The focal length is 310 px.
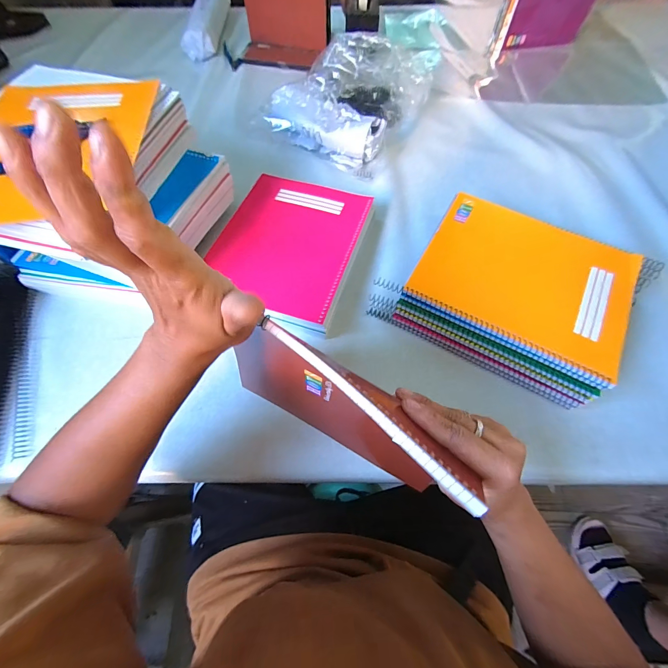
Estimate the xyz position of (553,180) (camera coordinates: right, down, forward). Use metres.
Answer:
(0.401, -0.281, 0.572)

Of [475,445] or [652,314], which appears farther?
[652,314]

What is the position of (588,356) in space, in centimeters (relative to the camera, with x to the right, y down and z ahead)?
(28.5, 2.6, 34.9)

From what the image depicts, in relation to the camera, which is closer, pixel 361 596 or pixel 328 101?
pixel 361 596

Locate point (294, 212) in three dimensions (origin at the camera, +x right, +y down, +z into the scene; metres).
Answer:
(-0.063, -0.194, 0.502)

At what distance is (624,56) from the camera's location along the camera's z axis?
753 mm

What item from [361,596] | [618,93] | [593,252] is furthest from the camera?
[618,93]

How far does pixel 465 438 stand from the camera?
215 mm

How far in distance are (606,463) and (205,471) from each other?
0.468 metres

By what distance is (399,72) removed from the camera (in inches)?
24.34

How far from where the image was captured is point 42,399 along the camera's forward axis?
40.8 cm

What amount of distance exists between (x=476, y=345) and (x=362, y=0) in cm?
84.5

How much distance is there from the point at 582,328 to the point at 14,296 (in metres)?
0.753

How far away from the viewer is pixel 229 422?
385 millimetres

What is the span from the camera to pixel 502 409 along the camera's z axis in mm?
393

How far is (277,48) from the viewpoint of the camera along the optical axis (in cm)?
78.9

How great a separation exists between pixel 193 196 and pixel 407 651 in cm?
50.7

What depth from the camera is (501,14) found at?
0.760m

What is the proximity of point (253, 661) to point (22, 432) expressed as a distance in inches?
15.16

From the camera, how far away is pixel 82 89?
404mm

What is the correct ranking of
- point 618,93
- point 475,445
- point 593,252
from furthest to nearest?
point 618,93
point 593,252
point 475,445

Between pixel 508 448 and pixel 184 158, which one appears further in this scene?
pixel 184 158
